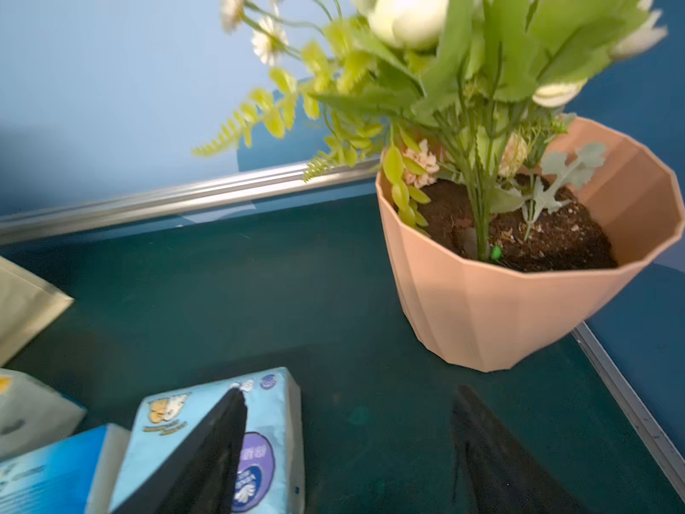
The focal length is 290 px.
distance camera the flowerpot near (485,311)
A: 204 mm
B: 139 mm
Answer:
A
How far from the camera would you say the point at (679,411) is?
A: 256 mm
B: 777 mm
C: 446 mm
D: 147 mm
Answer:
A
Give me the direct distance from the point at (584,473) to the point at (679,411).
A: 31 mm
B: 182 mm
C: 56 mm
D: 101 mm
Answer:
D
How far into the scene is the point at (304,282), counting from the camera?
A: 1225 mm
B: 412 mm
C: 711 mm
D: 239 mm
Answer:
B
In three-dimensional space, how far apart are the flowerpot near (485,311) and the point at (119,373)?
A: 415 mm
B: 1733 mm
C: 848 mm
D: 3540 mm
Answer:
A
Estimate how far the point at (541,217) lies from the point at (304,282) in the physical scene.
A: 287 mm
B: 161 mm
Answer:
A
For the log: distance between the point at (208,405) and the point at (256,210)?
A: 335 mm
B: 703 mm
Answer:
A
